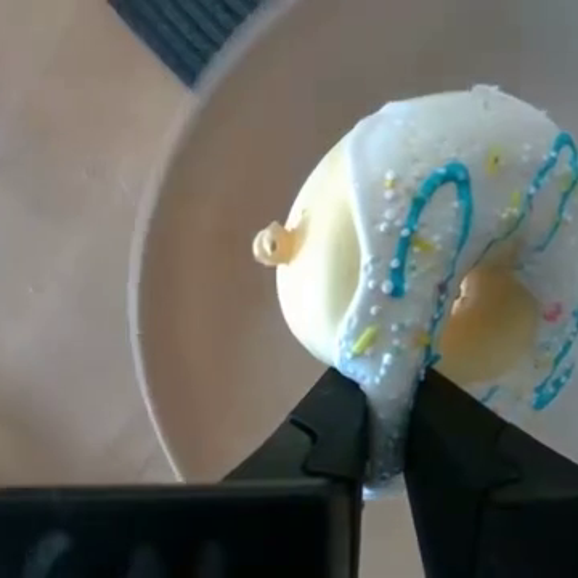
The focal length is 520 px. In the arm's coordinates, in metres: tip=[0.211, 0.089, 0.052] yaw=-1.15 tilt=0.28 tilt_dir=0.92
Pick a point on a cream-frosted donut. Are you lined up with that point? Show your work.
Cream-frosted donut: pixel (451, 289)
Going straight down, the gripper lands at: (401, 334)
Gap right in the picture ≈ 0.011 m
Gap up in the picture ≈ 0.022 m
Picture right, in the arm's axes = (cos(yaw), sin(yaw)) = (cos(-1.15), sin(-1.15)) = (0.408, -0.913)
Picture up, in the arm's axes = (-sin(yaw), cos(yaw)) = (0.913, 0.408)
Move = gap right × picture right + gap up × picture up = 0.011 × (0.408, -0.913) + 0.022 × (0.913, 0.408) = (0.025, -0.001) m
Goal = tip + move = (0.211, 0.089) + (0.025, -0.001) = (0.236, 0.088) m
Length of the move = √(0.025² + (-0.001)²) = 0.025 m
Lined up (within 0.02 m)? 0.025 ≥ 0.02, so no
